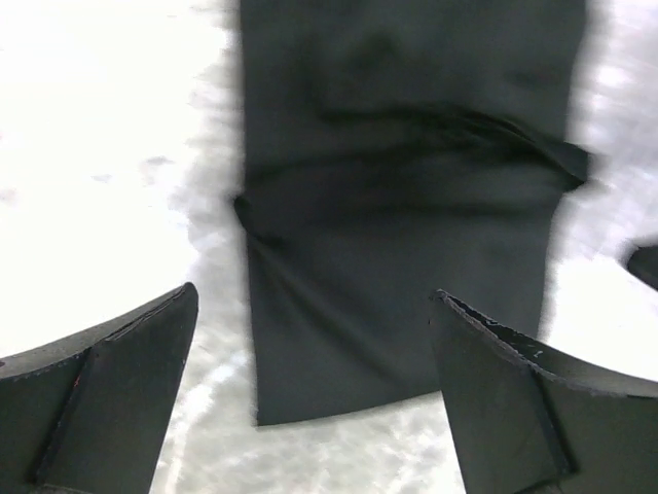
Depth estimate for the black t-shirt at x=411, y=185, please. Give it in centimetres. Roughly 23.9 cm
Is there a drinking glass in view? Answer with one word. No
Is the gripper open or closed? The gripper is open, with a clear gap between its two fingers.
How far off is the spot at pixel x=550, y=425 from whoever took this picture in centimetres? Roughly 6.8 cm
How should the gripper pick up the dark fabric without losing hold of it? Pinch a raised fold or an edge of the fabric firmly and lift it slowly.
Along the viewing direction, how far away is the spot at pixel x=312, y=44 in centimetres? Roughly 20.0 cm
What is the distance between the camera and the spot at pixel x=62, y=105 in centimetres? Roughly 18.2 cm
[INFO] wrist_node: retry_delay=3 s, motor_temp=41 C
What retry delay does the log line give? 3 s
